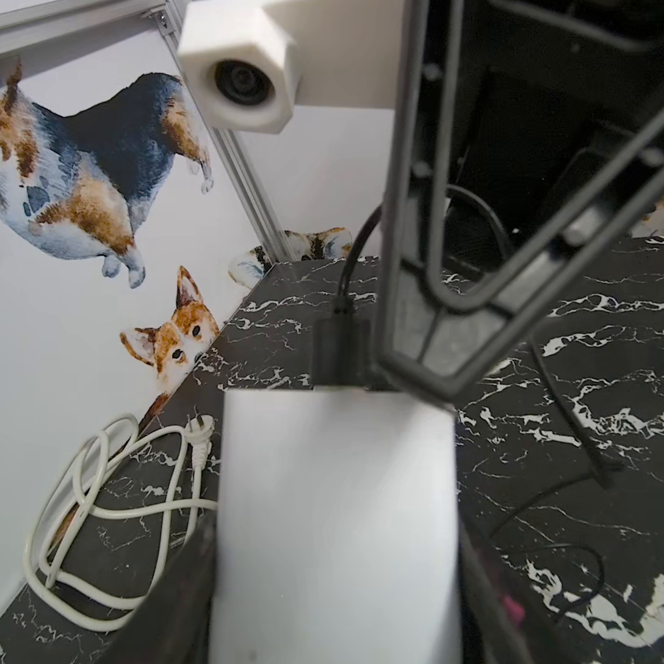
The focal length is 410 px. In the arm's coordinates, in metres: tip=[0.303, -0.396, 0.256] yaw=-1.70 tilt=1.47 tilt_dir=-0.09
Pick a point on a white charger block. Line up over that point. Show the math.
White charger block: pixel (337, 498)
Going straight down, the gripper lands at: (339, 532)
Offset right in the picture ≈ 0.009 m
Offset up in the picture ≈ -0.011 m, after correcting for the viewing angle (in raw pixels, the point is above the landing spot)
Picture right, in the arm's axes = (cos(yaw), sin(yaw)) = (cos(-1.70), sin(-1.70)) = (-0.129, -0.992)
Picture up, in the arm's axes = (-sin(yaw), cos(yaw)) = (0.992, -0.129)
Move = offset right × picture right + offset up × picture up = 0.009 × (-0.129, -0.992) + (-0.011) × (0.992, -0.129) = (-0.012, -0.008) m
New position = tip + move = (0.303, -0.396) + (-0.012, -0.008) = (0.291, -0.404) m
Length of the move = √((-0.012)² + (-0.008)²) = 0.014 m
Lined up to begin with (within 0.02 m)? 0.014 < 0.02, so yes
